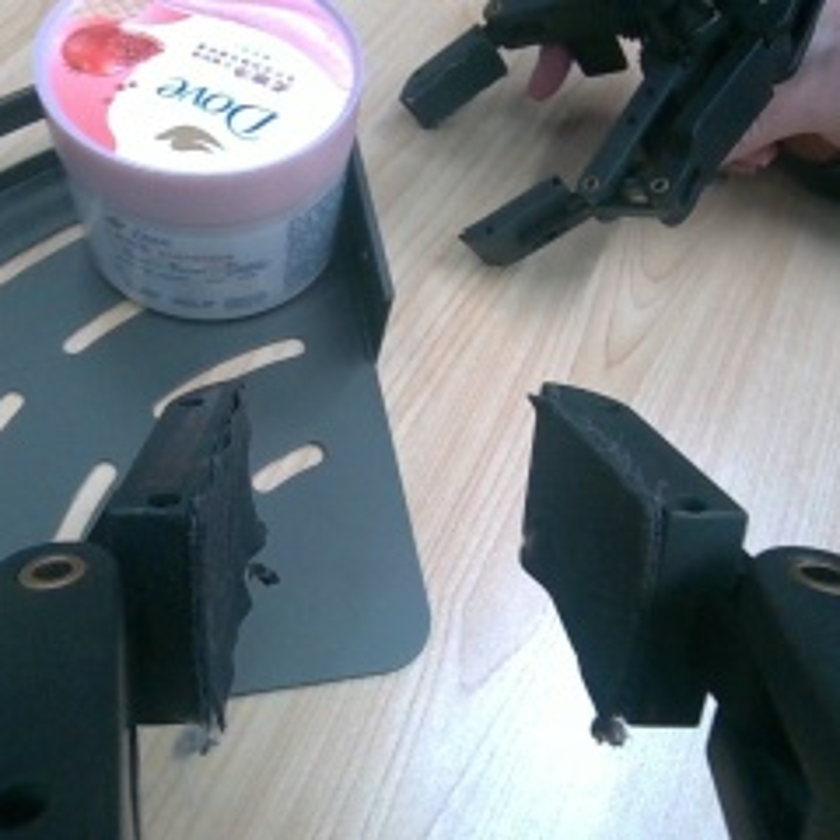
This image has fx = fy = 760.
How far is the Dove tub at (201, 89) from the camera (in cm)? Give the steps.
Actual span ~ 8.2 cm
Edges: (61, 159), (348, 159)
Span in pixels = 348 - 61 = 287 px
Distance from the camera = focal length * actual span / span in pixels = 760 * 8.2 / 287 = 21.7 cm
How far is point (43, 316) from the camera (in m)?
0.260
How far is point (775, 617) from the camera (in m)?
0.064
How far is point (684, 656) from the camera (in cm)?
7.8
